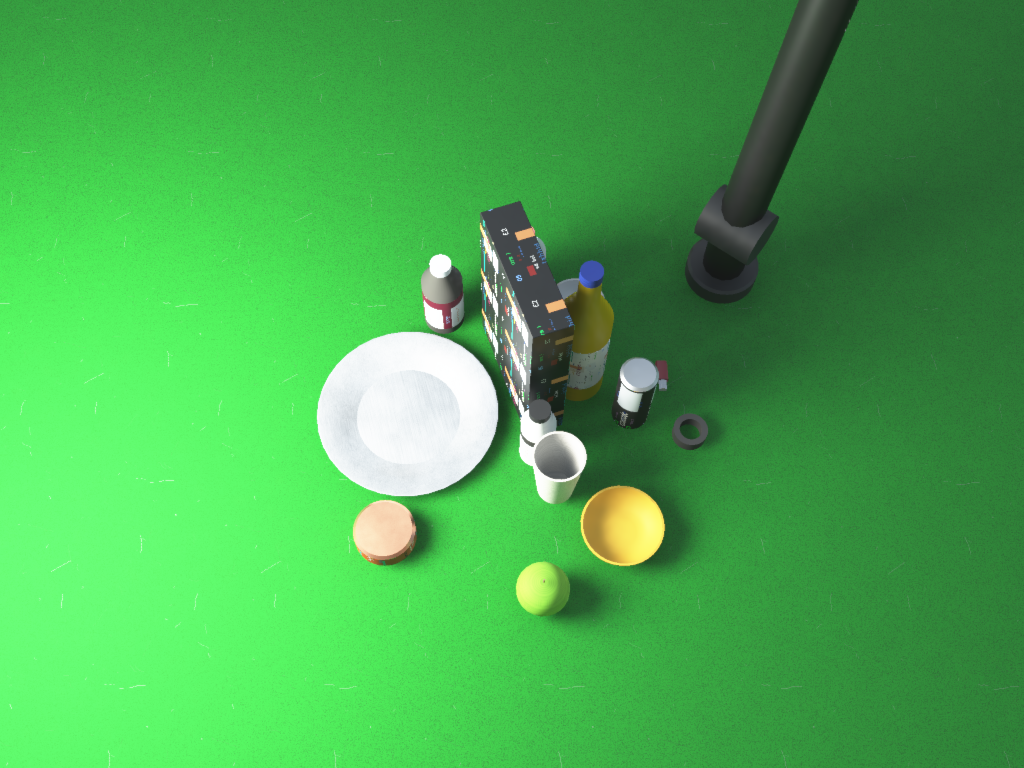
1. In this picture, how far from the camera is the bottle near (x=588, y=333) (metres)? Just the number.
1.49
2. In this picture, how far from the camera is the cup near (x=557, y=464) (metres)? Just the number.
1.59
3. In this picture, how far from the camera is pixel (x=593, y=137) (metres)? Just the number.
1.87
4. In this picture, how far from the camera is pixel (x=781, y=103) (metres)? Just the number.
1.40
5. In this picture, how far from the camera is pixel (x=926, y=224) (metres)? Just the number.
1.80
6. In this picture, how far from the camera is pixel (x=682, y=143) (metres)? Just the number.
1.87
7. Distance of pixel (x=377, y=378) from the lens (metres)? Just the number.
1.67
